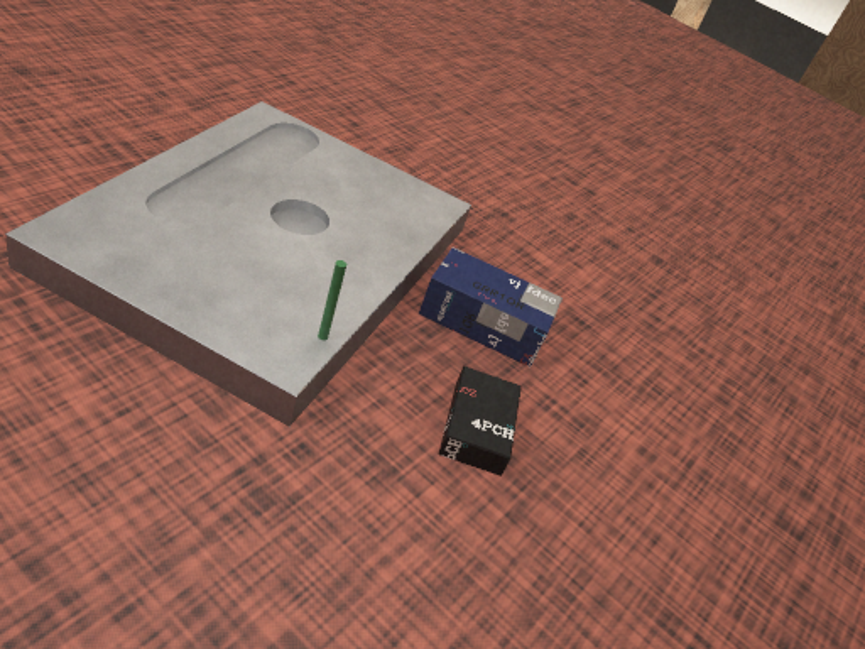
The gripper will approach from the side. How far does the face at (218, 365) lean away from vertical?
0°
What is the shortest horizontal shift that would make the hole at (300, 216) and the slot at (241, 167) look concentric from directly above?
0.06 m
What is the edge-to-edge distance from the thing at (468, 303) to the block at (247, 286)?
0.01 m
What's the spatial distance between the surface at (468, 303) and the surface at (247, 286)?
0.12 m
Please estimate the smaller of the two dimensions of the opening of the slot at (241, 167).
0.04 m
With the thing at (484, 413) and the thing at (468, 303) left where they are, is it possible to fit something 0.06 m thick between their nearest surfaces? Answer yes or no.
no
